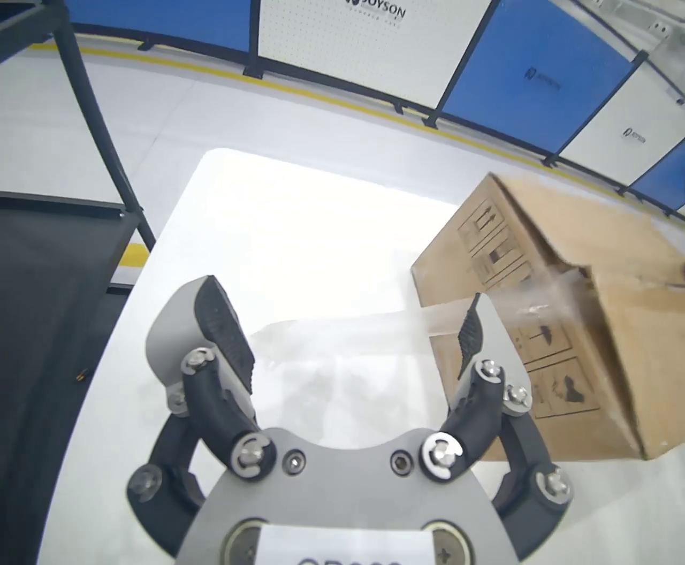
(1) Give me the range from the camera to pixel column 414, row 88.
A: 139 cm B: 66 cm C: 95 cm D: 201 cm
Solution: D
(2) Give me the range from the camera to pixel column 571, row 210.
A: 23 cm B: 15 cm
Solution: A
(3) Give me the range from the camera to pixel column 500, row 190.
A: 23 cm B: 132 cm C: 73 cm D: 41 cm
Solution: A
(4) Give me the range from the camera to pixel column 369, row 338.
A: 15 cm B: 56 cm C: 29 cm D: 106 cm
Solution: C
(5) Give me the range from the camera to pixel column 390, row 181.
A: 160 cm B: 374 cm C: 245 cm
Solution: A
(6) Give me the range from the camera to pixel column 268, row 65.
A: 179 cm B: 337 cm
Solution: A
(7) How far from the camera would you say pixel column 176, row 52 is?
A: 346 cm B: 170 cm
Solution: B
(8) Q: distance between pixel column 571, row 210 and pixel column 176, row 52?
A: 431 cm B: 261 cm
Solution: B
